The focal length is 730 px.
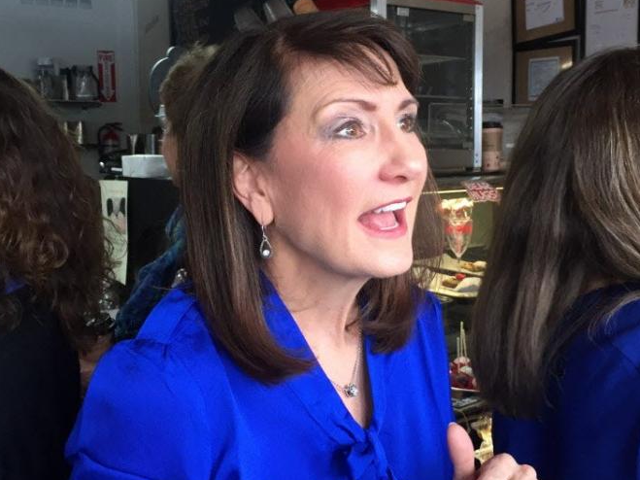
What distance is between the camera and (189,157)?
1.24 m

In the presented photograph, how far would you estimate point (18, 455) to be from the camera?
129 centimetres

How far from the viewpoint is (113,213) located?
10.7 ft

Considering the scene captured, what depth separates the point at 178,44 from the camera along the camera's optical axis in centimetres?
667

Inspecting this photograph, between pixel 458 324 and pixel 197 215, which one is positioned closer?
pixel 197 215

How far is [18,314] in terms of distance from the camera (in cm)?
136

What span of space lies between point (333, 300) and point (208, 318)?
0.70 feet

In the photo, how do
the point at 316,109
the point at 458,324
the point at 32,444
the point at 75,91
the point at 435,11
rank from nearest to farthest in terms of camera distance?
the point at 316,109 < the point at 32,444 < the point at 458,324 < the point at 435,11 < the point at 75,91

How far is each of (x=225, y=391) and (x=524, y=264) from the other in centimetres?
58

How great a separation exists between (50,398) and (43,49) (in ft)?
20.2

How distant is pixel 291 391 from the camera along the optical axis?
1137 millimetres

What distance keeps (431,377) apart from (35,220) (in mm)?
850

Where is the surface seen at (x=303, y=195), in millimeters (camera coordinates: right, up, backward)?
(-25, 68, -1125)

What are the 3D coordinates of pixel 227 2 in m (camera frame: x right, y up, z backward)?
(-0.76, 1.97, -6.02)

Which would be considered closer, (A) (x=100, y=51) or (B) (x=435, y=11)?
(B) (x=435, y=11)

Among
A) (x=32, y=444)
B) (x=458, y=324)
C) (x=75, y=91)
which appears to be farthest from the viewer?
(x=75, y=91)

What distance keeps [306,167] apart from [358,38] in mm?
247

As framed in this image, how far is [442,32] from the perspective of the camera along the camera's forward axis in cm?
335

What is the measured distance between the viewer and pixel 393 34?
1.22 m

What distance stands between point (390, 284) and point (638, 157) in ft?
1.68

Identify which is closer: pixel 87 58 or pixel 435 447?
pixel 435 447

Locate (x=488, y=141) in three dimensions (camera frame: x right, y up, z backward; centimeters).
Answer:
(69, 40, -294)

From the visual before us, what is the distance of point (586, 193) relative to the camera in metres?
1.20
